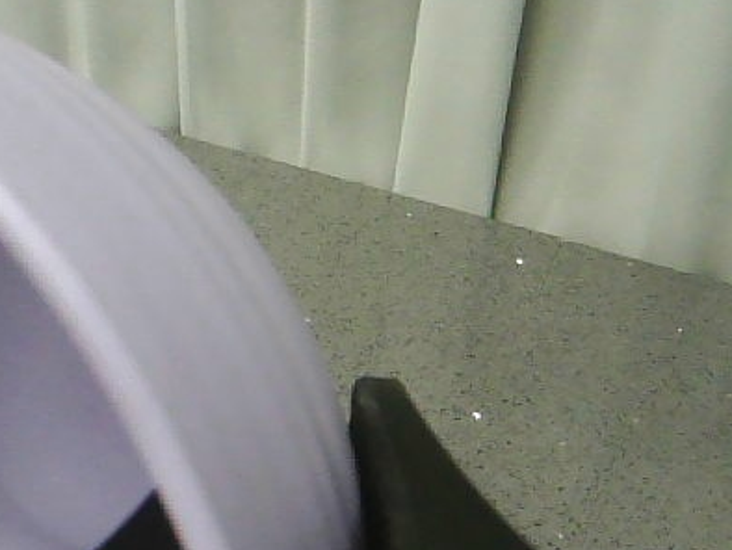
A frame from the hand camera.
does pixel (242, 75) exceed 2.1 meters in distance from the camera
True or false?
False.
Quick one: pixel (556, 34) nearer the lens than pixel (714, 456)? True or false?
False.
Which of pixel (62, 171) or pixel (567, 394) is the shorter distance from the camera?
pixel (62, 171)
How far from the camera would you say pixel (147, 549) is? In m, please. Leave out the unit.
0.079
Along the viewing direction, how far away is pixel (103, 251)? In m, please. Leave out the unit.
0.075
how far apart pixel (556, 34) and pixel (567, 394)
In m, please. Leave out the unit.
0.288
